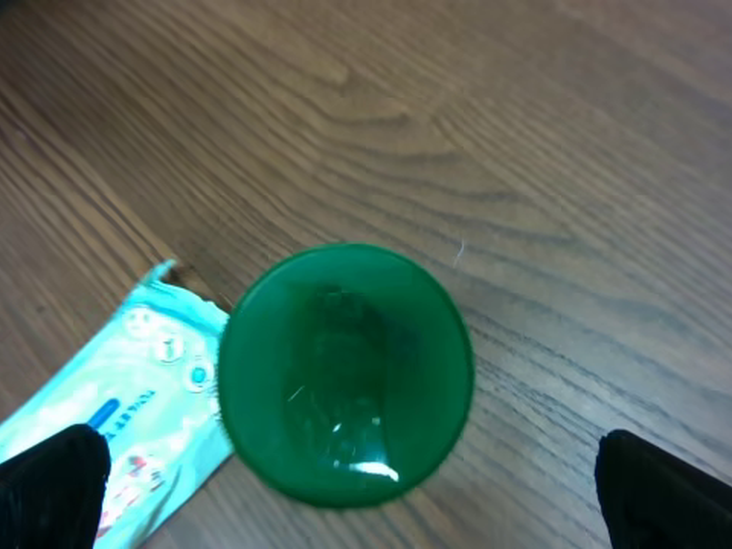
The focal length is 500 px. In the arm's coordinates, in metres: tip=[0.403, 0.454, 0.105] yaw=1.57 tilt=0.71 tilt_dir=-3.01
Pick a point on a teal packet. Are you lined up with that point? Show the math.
Teal packet: pixel (133, 388)
Spot straight below the gripper: (371, 446)
Gap right in the image ≈ -0.094 m
Gap up in the image ≈ 0.015 m
Image right, in the arm's axes = (cos(yaw), sin(yaw)) = (cos(1.57), sin(1.57)) = (0.001, 1.000)
Image up, in the arm's axes = (-sin(yaw), cos(yaw)) = (-1.000, 0.001)
Move = gap right × image right + gap up × image up = -0.094 × (0.001, 1.000) + 0.015 × (-1.000, 0.001) = (-0.015, -0.094) m
Goal = tip + move = (0.403, 0.454) + (-0.015, -0.094) = (0.388, 0.360) m
Distance to move = √((-0.015)² + (-0.094)²) = 0.095 m
Lined up (within 0.02 m)? 0.095 ≥ 0.02, so no
